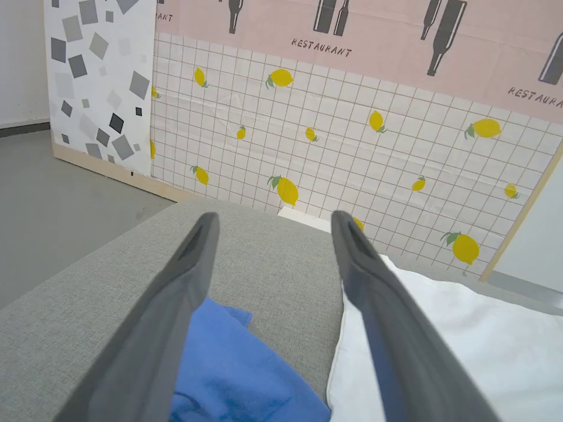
Question: Give the depth of pixel (487, 65) relative to the camera. Use cm. Answer in a sentence.
Answer: That's 74.9 cm.

Question: Please tell me whether pixel (31, 145) or pixel (250, 181) is farther from the camera. Answer in a sentence.
Answer: The farther one is pixel (31, 145).

Question: I need the actual distance from pixel (250, 181) to pixel (521, 326), not the on-screen one. Use cm. Tell me briefly.
Answer: Close to 85.1 cm.

Question: Would you say pixel (426, 90) lies more than 200 cm from where the camera is? Return a boolean.
Answer: false

Question: which of pixel (34, 329) and pixel (521, 326) does the camera see from farther away
Answer in a sentence.
Answer: The farther one is pixel (521, 326).

Question: Pixel (72, 238) — depth? Use cm. Answer in a sentence.
Answer: That's 91.3 cm.

